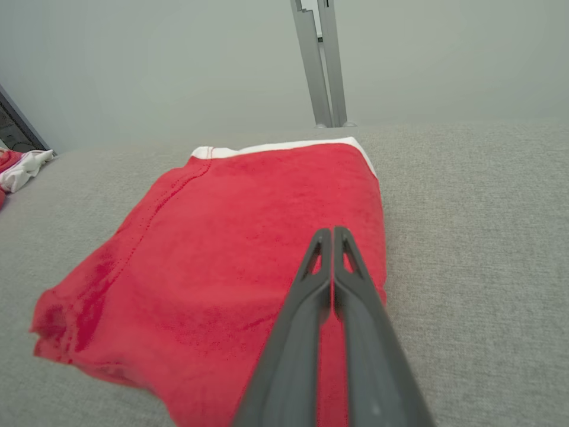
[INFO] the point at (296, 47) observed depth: 23 inches.
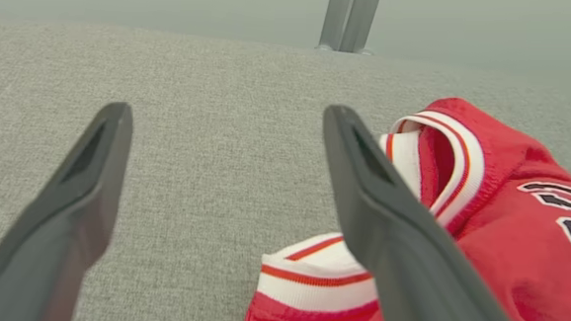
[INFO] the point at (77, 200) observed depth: 3 inches.
